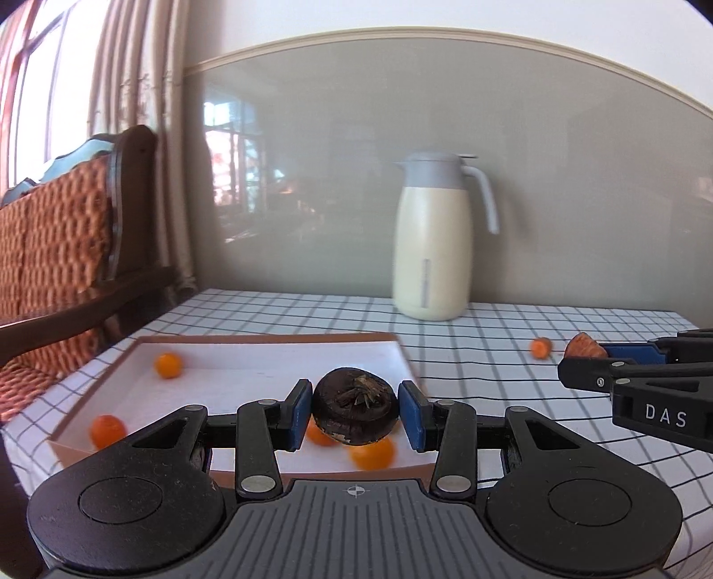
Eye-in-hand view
**Question:** Calculate the distance from the spot at (205,225) to the spot at (487,323). [millimeters] Answer in a sentence.
**Answer:** The distance from the spot at (205,225) to the spot at (487,323) is 645 millimeters.

**Question:** What's the distance from my viewpoint to the spot at (289,115), in millimeters? Answer in a sentence.
**Answer:** The image puts the spot at (289,115) at a depth of 603 millimeters.

**Question:** Measured from the camera, is the spot at (205,225) farther than the spot at (487,323)? True or false?
**Answer:** true

**Question:** Relative to the camera, is the spot at (276,105) nearer than the spot at (604,352)? True or false?
**Answer:** false

**Question:** Is the spot at (540,88) less than 1100 millimeters out from the lens? True or false?
**Answer:** true

**Question:** Checking: how far is the spot at (310,208) from my camera right now, in millimeters? Answer in a sentence.
**Answer:** In this image, the depth of the spot at (310,208) is roughly 662 millimeters.

**Question:** Let me check the distance from the spot at (604,352) to the spot at (276,105). [millimeters] Reply in plain English.
**Answer:** Straight-line distance, the spot at (604,352) to the spot at (276,105): 710 millimeters.

